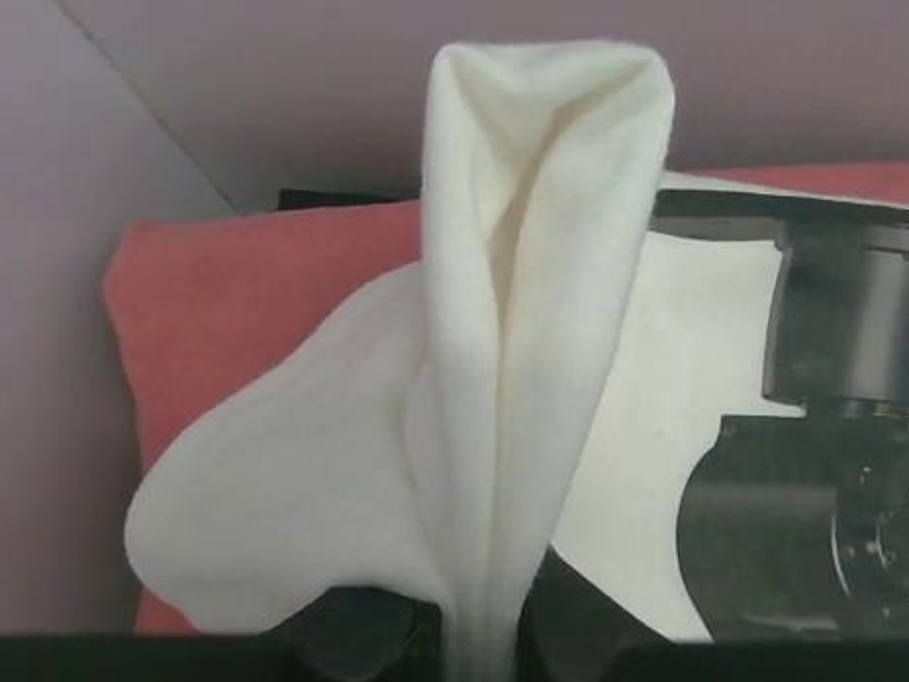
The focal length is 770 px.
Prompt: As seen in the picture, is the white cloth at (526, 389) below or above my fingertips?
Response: above

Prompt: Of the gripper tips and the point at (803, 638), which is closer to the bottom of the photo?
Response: the point at (803, 638)

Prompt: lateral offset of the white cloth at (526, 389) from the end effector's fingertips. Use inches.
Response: 0.3 right

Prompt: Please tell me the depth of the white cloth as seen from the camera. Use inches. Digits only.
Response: 3.9

